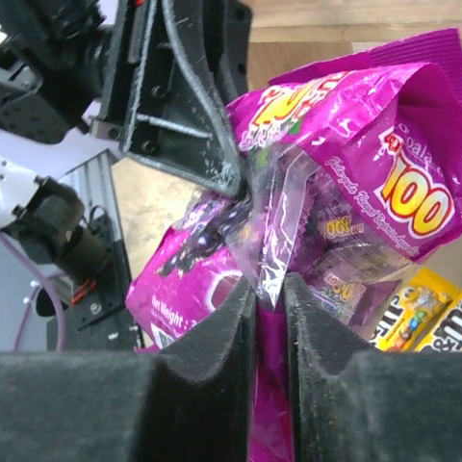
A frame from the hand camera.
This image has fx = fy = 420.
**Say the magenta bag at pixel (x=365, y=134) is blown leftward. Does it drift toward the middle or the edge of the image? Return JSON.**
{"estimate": "the middle"}

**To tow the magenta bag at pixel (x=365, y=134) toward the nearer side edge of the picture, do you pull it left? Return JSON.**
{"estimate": "no"}

